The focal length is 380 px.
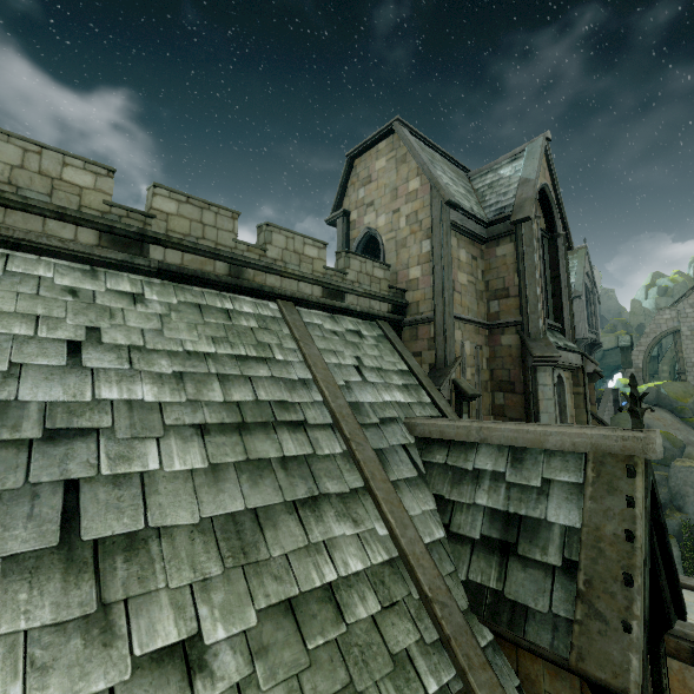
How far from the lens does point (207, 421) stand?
6714 millimetres

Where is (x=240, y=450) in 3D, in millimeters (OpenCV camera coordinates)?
(-1844, 1795, 6617)

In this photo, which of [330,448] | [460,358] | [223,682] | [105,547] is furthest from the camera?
[460,358]

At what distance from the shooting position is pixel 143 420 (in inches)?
239

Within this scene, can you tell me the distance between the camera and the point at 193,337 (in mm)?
8100

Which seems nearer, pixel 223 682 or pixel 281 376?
pixel 223 682

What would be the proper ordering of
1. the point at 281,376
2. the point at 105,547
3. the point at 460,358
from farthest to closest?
the point at 460,358, the point at 281,376, the point at 105,547

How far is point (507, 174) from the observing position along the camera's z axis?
52.8 feet

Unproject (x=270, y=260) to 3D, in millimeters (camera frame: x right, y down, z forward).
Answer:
(-2194, -2484, 10780)

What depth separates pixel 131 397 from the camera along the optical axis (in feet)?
20.6

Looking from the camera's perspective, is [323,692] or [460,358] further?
[460,358]

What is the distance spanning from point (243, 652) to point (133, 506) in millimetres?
2270

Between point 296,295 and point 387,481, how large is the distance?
5999 millimetres

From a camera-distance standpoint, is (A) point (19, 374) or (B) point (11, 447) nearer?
(B) point (11, 447)

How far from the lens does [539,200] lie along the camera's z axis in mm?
16275

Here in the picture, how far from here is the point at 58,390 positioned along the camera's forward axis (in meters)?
5.71

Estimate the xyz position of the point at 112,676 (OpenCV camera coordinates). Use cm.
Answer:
(-235, 330, 386)

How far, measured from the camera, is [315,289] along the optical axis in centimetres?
1174

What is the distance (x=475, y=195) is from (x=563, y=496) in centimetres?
1424

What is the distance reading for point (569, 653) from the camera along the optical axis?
5.37 m

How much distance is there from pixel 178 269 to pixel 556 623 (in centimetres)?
998

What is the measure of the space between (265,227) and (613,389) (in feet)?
113

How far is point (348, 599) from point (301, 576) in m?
0.81
